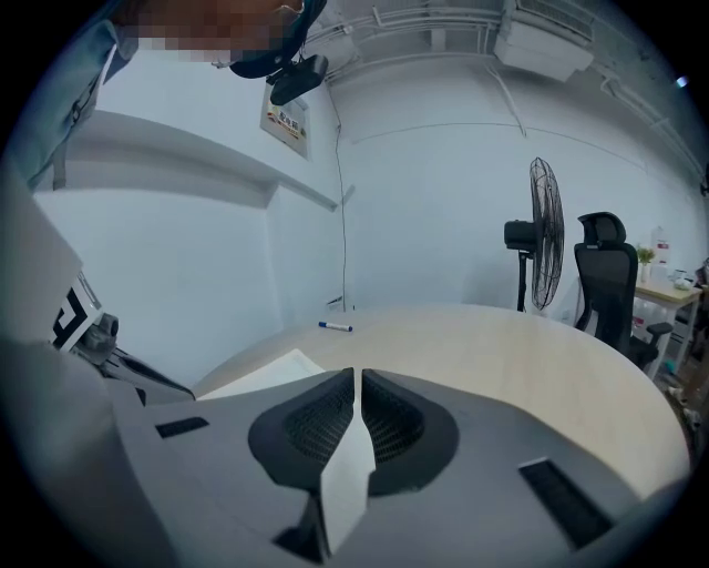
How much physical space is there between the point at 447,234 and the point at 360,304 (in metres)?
0.99

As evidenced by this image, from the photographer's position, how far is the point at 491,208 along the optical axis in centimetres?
110.3

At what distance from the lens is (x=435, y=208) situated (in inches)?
49.42

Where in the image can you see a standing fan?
[540,240]

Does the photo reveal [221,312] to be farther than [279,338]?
Yes

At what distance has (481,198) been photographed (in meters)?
1.12

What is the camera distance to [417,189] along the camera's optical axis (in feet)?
4.18

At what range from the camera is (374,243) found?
4.791 feet

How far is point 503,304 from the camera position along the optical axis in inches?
46.53

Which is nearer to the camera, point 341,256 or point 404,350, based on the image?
point 404,350

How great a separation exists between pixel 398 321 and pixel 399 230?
1.00 meters

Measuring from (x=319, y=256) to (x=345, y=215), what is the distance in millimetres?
543

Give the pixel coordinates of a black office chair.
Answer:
(604, 277)

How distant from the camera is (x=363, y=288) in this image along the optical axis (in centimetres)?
156.1

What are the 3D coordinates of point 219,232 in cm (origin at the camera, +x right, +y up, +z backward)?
(-62.1, 22.3, -60.7)

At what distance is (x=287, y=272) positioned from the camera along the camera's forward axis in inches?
36.06

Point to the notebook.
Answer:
[260, 372]

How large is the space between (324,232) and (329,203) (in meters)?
0.28

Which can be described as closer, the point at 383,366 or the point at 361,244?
the point at 383,366

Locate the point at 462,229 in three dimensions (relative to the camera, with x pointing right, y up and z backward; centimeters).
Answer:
(85.6, 43.8, -121.6)
